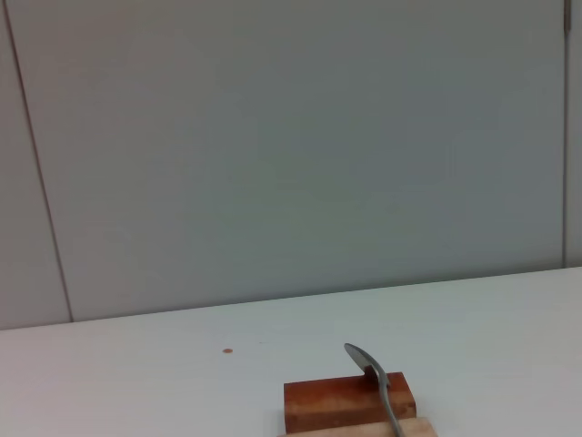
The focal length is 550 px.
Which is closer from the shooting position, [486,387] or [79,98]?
[486,387]

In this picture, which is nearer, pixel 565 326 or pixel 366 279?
pixel 565 326

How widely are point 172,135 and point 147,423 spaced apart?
0.686 feet

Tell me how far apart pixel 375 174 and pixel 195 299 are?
0.571 feet

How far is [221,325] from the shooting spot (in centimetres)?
40.7

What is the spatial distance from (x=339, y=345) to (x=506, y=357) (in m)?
0.097

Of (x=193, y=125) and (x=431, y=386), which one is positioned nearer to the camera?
(x=431, y=386)

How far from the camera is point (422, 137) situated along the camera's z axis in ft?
1.377

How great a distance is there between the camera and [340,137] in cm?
41.7

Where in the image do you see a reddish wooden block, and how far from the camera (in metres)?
(347, 404), 0.252 metres

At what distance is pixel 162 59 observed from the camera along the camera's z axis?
1.307 feet

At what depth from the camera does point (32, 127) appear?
407mm

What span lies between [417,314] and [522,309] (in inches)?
2.68

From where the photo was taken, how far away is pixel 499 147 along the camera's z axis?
0.424 meters

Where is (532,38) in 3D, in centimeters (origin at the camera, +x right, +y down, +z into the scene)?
(18.0, -13.2, 40.6)

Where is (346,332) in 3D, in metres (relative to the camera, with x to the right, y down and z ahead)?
(0.041, 0.075, 0.370)

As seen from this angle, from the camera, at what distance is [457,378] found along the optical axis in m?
0.299

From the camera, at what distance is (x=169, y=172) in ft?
1.376
